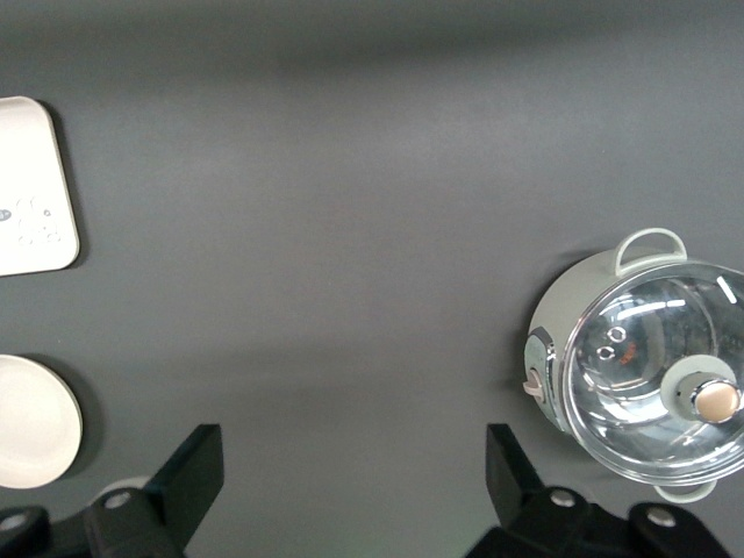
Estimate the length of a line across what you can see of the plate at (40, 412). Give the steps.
Physical size ≈ 17.8 cm
Edges: (41, 365), (41, 485)
Size in pixels = 485 - 365 = 120 px
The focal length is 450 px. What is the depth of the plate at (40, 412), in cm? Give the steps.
Depth = focal length * physical size / size in pixels = 450 * 17.8 / 120 = 66.8 cm
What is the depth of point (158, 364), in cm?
62.8
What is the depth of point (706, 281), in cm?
47.5
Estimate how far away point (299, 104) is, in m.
0.562
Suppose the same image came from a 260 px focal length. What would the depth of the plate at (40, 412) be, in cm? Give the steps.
Depth = focal length * physical size / size in pixels = 260 * 17.8 / 120 = 38.6 cm
